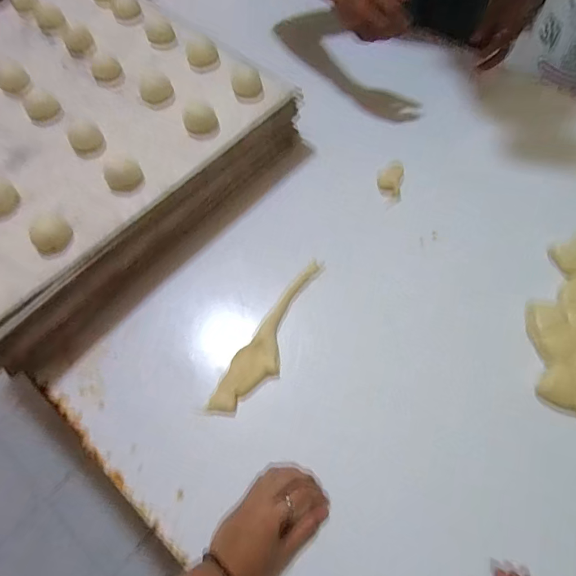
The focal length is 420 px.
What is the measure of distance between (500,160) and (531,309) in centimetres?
32.0

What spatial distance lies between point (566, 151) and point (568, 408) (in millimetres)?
481

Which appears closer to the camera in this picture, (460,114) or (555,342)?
(555,342)

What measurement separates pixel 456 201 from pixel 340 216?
22.0cm

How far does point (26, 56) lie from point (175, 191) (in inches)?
17.04

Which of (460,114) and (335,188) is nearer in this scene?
(335,188)

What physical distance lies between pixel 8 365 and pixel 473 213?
0.766 meters

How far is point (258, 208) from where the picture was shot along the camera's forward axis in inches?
28.67

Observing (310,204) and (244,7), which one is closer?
(310,204)

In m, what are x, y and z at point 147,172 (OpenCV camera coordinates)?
(-0.202, -0.167, 0.601)

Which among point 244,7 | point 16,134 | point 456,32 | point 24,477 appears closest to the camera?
point 24,477

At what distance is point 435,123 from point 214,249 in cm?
49.6

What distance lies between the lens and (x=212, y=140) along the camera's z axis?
64.5cm

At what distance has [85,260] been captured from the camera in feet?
1.782

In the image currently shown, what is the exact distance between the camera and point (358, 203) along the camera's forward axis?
72.7 cm

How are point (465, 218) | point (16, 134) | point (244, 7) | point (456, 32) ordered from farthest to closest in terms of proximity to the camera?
point (244, 7) → point (456, 32) → point (465, 218) → point (16, 134)

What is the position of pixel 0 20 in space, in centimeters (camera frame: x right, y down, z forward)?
(-55.4, -51.7, 80.3)

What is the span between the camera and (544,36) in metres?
1.812

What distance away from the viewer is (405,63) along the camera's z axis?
861 mm

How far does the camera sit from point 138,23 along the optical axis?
0.772 meters

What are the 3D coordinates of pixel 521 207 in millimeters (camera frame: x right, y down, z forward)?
(425, -147, 757)

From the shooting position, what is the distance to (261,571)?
1.518 ft

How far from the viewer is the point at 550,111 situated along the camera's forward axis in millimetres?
808
